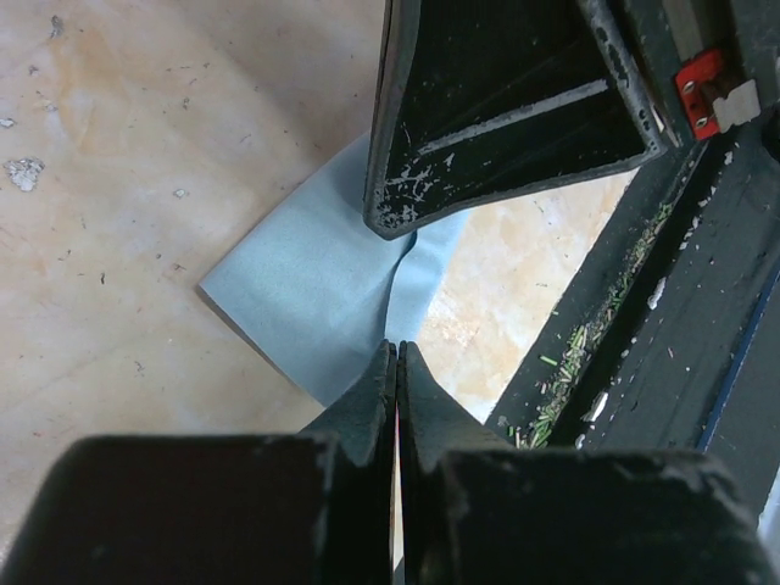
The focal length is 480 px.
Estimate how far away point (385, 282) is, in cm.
16.6
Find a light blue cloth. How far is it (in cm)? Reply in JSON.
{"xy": [312, 285], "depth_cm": 15.7}
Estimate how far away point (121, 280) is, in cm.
13.6
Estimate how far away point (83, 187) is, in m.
0.13
